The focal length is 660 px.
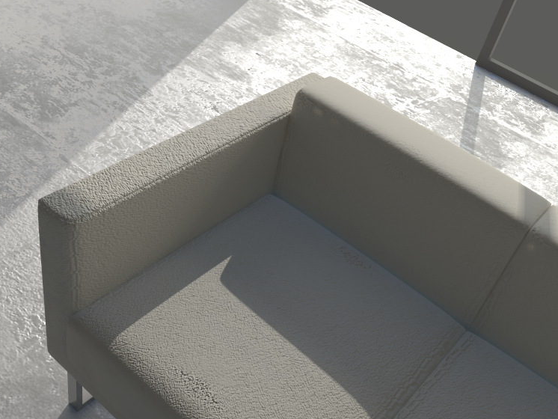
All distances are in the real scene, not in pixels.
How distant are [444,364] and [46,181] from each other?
1.33 metres

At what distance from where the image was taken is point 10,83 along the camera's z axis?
2.39 meters

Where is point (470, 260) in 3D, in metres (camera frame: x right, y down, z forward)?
(0.39, 0.10, 1.34)

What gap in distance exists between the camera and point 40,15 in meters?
2.80

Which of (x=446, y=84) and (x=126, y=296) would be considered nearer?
(x=126, y=296)

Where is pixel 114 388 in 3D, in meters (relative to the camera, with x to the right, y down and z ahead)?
(-0.31, 0.33, 1.22)

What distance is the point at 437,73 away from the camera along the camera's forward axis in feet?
10.2

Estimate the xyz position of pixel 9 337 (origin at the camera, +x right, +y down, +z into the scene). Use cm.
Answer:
(-66, 31, 160)

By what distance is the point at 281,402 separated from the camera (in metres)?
1.17

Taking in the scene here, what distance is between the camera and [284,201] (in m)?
1.61

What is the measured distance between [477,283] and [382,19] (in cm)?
238

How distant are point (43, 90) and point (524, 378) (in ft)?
6.18

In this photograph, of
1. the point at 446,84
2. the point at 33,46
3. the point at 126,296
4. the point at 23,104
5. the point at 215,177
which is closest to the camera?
the point at 126,296

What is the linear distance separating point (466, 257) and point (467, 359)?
21 cm

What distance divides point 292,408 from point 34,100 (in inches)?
64.8

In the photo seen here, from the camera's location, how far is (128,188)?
1200 millimetres

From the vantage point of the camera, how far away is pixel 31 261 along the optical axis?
5.89 feet

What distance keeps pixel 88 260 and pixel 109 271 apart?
0.08 meters

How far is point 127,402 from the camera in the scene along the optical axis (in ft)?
3.95

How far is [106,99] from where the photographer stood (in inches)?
95.7

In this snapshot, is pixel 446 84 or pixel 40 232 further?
pixel 446 84

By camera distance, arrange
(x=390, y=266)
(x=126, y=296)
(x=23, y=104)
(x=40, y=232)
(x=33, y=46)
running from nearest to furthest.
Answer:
(x=40, y=232), (x=126, y=296), (x=390, y=266), (x=23, y=104), (x=33, y=46)

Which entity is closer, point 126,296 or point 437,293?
point 126,296
